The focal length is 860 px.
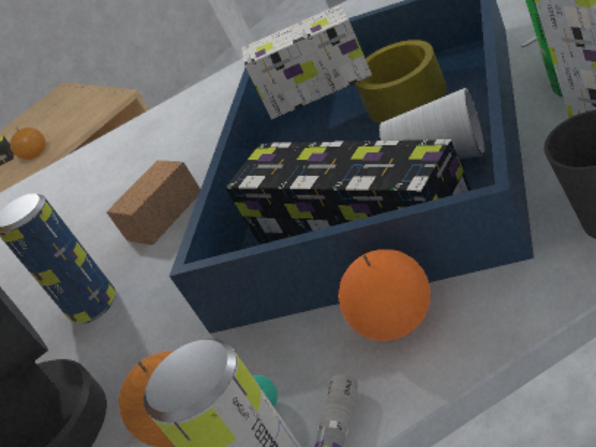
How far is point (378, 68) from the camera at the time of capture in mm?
969

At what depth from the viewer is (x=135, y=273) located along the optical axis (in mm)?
925

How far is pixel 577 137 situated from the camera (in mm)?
671

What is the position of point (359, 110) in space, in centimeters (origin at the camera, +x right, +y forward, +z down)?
(7.1, 98.2, -13.0)

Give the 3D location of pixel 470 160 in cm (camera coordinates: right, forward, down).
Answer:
(16.7, 81.9, -6.1)

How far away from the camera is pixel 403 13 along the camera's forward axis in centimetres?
98.3

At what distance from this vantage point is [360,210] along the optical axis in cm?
74.7

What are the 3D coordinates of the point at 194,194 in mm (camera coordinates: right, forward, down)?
(-116, 988, -33)

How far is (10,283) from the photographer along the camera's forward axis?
1.018m

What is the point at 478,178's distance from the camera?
2.604 feet

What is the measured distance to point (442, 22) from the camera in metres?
0.983

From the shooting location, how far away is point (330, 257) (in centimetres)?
71.6
